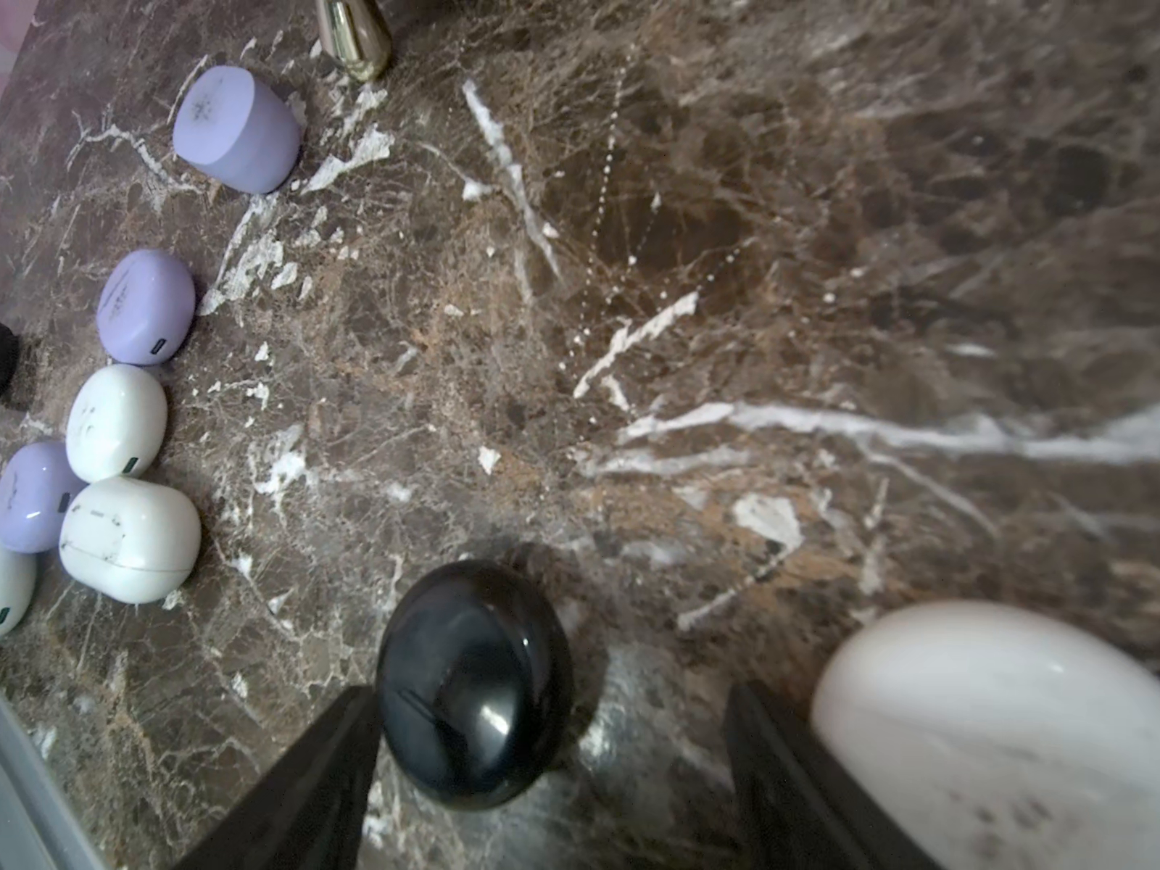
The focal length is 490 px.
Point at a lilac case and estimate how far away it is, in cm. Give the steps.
Position in the image: (148, 291)
Opposite edges: (128, 363), (165, 251)
Size in pixels = √((165 − 128)² + (363 − 251)²) = 118 px
Real size ≈ 4.8 cm
Depth = focal length × real size / size in pixels = 490 × 4.8 / 118 = 19.9 cm
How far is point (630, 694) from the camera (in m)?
0.109
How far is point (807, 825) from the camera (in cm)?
7.0
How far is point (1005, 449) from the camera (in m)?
0.088
